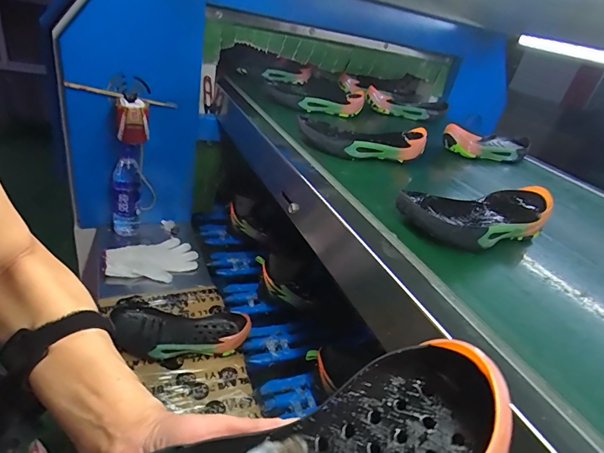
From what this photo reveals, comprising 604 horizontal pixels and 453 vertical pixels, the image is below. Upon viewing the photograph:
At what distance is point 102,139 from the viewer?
867 mm

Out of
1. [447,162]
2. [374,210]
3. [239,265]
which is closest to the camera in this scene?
[374,210]

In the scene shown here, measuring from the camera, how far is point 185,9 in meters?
0.828

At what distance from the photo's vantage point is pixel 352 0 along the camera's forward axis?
2.760 feet

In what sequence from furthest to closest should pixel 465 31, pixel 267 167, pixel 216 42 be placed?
pixel 465 31 > pixel 216 42 > pixel 267 167

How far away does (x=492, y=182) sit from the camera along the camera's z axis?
73.1 centimetres

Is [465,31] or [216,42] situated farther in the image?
[465,31]

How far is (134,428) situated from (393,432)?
0.172m

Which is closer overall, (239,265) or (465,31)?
(239,265)

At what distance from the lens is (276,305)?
2.932 ft

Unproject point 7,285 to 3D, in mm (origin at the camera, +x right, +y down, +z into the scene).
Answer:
(-248, 50, 321)

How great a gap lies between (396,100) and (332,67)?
0.701 ft

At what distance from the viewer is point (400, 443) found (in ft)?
0.695

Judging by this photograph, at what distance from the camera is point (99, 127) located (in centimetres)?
85.5

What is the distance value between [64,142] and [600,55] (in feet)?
3.854

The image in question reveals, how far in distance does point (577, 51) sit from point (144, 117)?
96.2 centimetres

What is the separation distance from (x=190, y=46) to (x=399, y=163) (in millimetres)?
547

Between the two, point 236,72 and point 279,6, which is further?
point 236,72

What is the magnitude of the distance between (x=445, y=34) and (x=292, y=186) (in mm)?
916

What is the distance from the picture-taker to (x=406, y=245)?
0.456 metres

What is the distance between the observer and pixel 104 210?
950mm

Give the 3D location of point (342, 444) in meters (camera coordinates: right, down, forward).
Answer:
(0.023, 0.126, 0.220)

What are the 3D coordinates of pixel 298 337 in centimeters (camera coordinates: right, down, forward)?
(-0.7, 24.1, 82.6)
